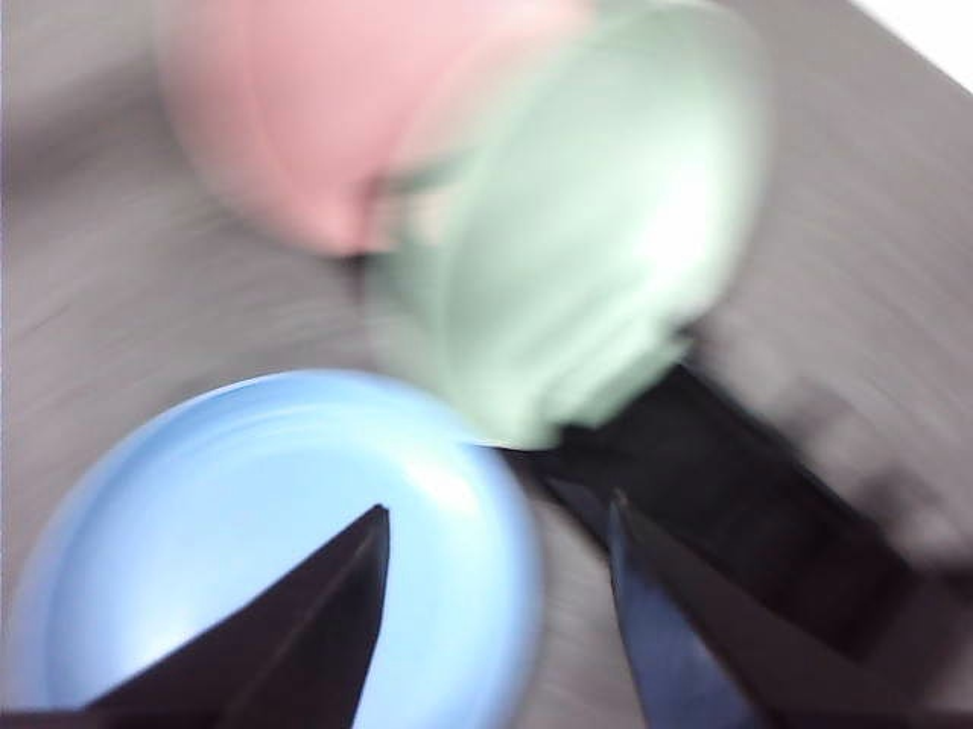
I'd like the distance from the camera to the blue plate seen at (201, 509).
It's about 31.4 centimeters away.
